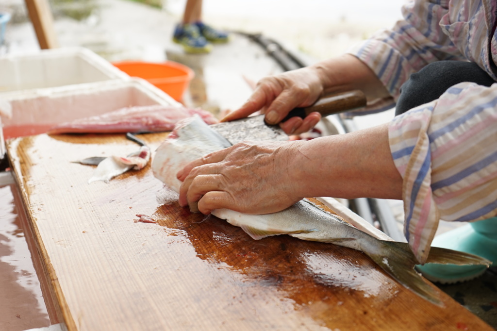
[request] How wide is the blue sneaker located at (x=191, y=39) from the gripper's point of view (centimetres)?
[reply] 11 cm.
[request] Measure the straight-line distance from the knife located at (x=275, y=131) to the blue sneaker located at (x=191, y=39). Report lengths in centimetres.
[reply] 202 cm.
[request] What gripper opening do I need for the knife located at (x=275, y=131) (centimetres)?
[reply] 4 cm.
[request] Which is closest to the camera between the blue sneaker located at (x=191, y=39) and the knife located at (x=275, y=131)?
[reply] The knife.
